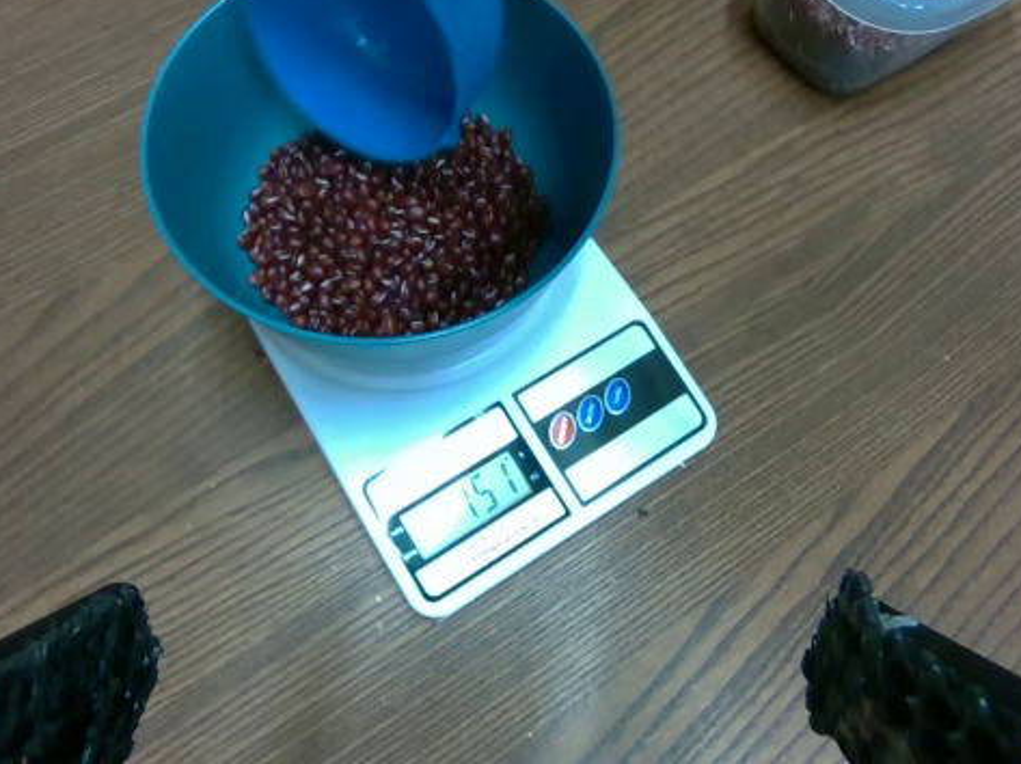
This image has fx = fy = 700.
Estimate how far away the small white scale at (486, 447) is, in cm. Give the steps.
True size ≈ 15.0 cm
Edges: (340, 478), (637, 302)
Size in the image = √((637 - 340)² + (478 - 302)²) = 345 px
Depth = focal length × true size / size in the image = 700 × 15.0 / 345 = 30.4 cm
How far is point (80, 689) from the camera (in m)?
0.08
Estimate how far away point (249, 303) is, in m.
0.26
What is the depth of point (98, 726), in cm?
8.4
